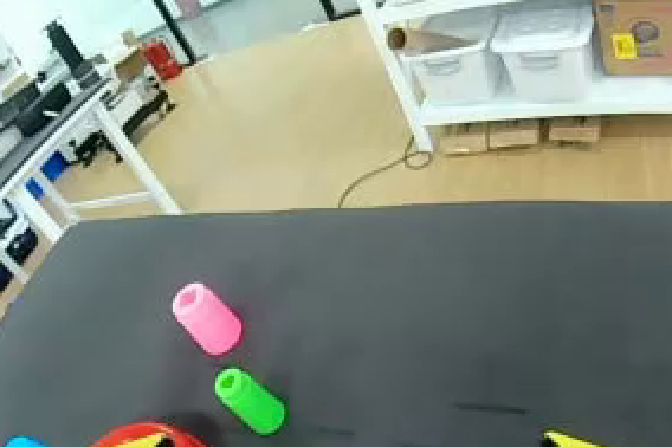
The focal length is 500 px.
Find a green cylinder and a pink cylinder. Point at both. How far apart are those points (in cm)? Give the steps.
Green cylinder: pixel (256, 407), depth ≈ 31.8 cm
Pink cylinder: pixel (199, 308), depth ≈ 38.2 cm
Difference in the image plane ≈ 8.6 cm
Depth difference = 38.2 - 31.8 = 6.4 cm
Total distance = √(difference in the image plane² + depth difference²) = √(8.6² + 6.4²) = 10.7 cm
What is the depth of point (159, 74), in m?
3.800
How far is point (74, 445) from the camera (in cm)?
40.2
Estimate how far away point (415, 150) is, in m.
1.798
